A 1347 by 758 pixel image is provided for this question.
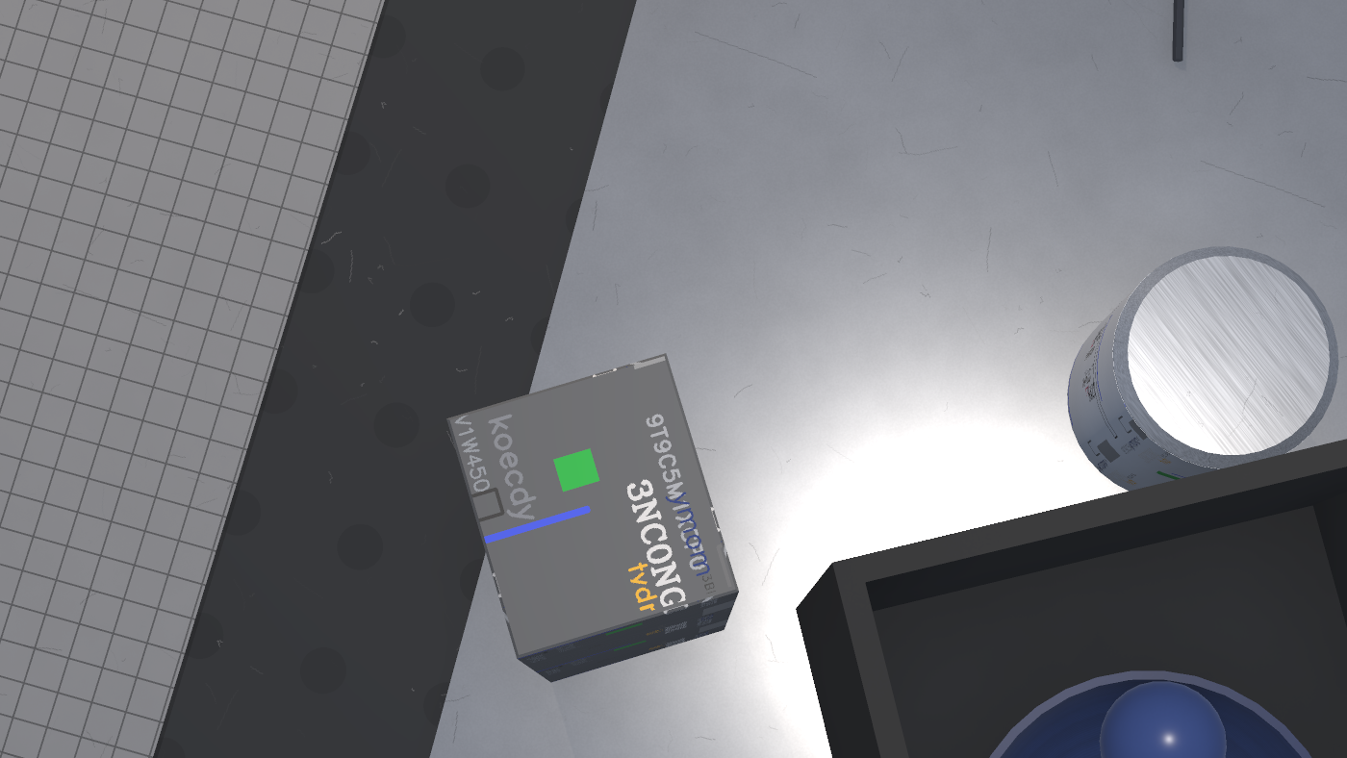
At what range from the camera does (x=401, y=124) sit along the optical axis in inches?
38.77

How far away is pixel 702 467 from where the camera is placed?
3.165 feet

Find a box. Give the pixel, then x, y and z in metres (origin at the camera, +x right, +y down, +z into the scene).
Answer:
[596, 519], at (-0.022, 0.040, 0.746)

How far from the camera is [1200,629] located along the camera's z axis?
95.3cm

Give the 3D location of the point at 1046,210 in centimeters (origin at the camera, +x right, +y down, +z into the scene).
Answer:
(13.9, -6.3, 97.9)

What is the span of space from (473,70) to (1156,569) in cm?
31.3

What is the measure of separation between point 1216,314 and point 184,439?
3.178ft

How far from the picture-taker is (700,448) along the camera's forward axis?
96.6 cm

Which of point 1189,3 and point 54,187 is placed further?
point 54,187

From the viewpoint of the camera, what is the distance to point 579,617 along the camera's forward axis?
29.22 inches

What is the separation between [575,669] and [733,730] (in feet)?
0.248

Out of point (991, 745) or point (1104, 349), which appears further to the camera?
point (991, 745)

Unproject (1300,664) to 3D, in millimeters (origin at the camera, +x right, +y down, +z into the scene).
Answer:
(227, 103, 952)

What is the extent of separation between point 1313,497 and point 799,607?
183 millimetres

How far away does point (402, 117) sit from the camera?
0.985 m

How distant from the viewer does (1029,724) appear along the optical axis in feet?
2.978

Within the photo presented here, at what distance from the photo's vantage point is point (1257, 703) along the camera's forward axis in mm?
908
